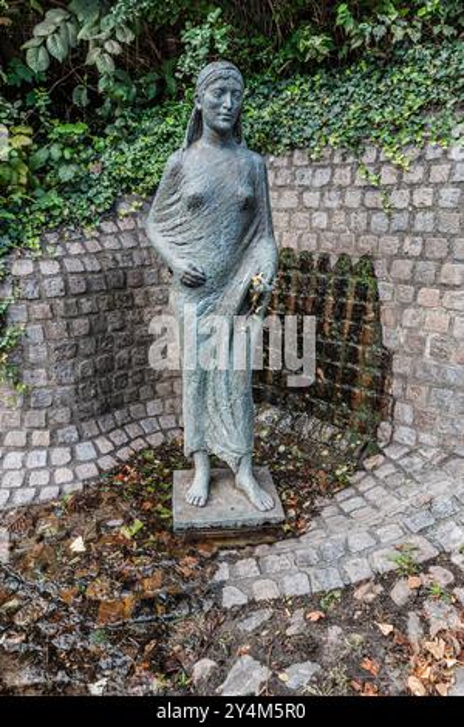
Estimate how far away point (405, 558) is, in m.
3.070
